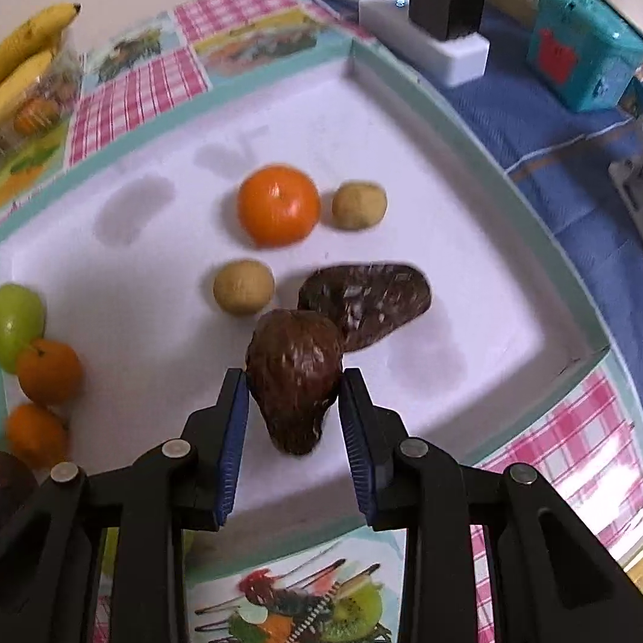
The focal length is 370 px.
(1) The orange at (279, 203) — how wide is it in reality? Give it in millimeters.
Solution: Just about 37 millimeters.
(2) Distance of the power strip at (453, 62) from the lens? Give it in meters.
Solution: The power strip at (453, 62) sits about 0.203 meters away.
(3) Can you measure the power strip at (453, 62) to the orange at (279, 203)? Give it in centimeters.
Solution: It's about 17.3 centimeters.
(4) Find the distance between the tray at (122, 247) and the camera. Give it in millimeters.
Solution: I'd estimate 199 millimeters.
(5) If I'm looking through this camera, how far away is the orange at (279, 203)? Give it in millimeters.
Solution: Close to 156 millimeters.
